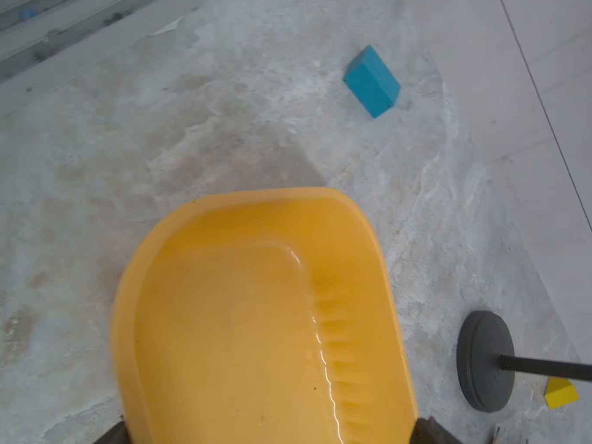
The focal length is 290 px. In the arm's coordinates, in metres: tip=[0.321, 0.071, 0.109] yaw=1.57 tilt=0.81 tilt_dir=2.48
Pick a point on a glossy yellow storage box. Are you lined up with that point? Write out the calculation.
Glossy yellow storage box: pixel (260, 359)
Going straight down, the gripper lands at: (196, 375)
Offset right in the picture ≈ 0.041 m
Offset up in the picture ≈ 0.005 m
Picture right, in the arm's axes = (cos(yaw), sin(yaw)) = (cos(1.57), sin(1.57)) = (0.001, 1.000)
Picture up, in the arm's axes = (-sin(yaw), cos(yaw)) = (-1.000, 0.001)
Move = offset right · picture right + offset up · picture up = 0.041 · (0.001, 1.000) + 0.005 · (-1.000, 0.001) = (-0.005, 0.041) m
New position = tip + move = (0.321, 0.071) + (-0.005, 0.041) = (0.316, 0.112) m
Length of the move = √((-0.005)² + 0.041²) = 0.041 m
Lined up (within 0.02 m)? 0.041 ≥ 0.02, so no
